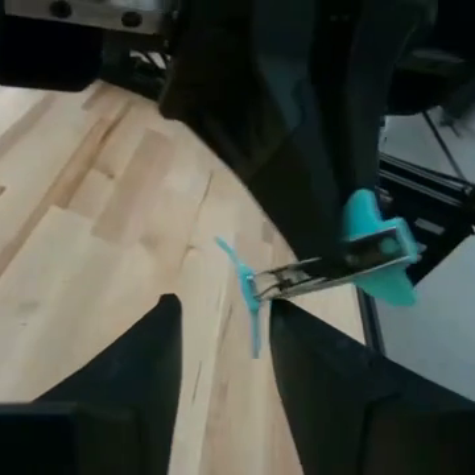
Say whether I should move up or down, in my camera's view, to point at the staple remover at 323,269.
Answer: up
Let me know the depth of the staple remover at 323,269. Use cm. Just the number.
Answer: 11.0
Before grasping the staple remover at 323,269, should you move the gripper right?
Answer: Yes.
